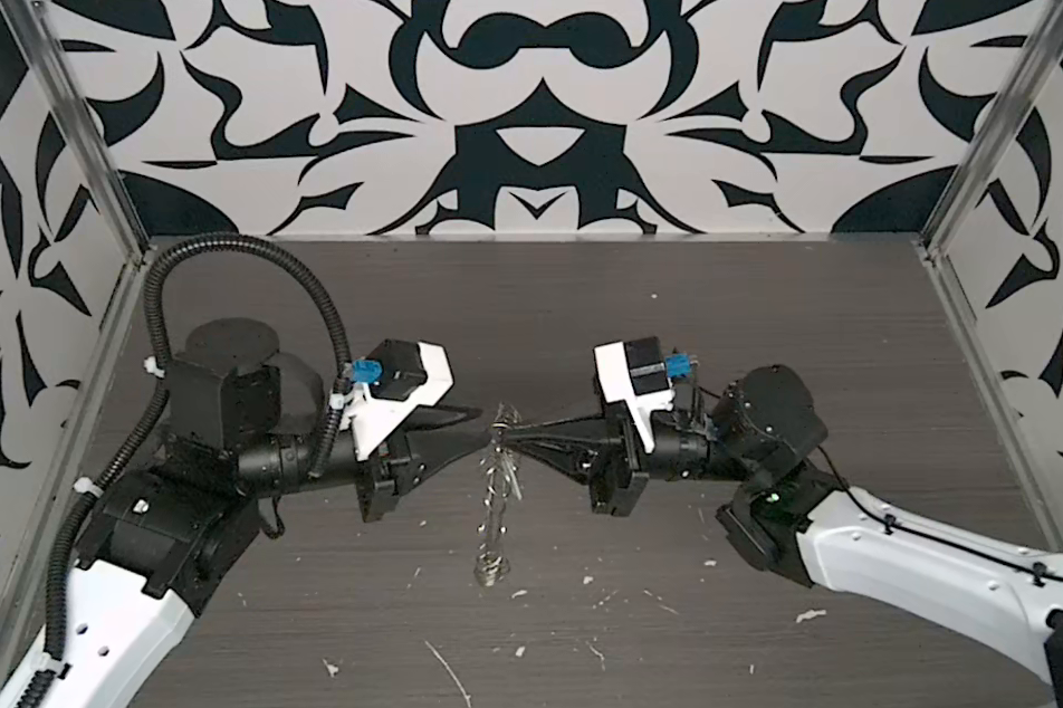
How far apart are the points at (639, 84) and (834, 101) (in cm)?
26.1
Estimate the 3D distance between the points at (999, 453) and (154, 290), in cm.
99.5
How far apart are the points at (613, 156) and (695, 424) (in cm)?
61.2
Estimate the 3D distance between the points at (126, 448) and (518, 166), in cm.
76.0
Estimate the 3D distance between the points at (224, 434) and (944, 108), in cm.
101.9
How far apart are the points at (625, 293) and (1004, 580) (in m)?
0.708
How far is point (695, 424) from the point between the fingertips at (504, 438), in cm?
14.5
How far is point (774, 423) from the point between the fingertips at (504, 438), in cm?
19.8
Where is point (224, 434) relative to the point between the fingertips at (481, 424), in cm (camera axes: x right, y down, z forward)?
-15.4, -0.9, -12.8
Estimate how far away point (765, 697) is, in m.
0.847
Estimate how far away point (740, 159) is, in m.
1.183
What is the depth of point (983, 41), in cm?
103.0
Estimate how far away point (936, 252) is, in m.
1.271
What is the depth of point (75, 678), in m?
0.442
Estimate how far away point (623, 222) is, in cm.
125.3
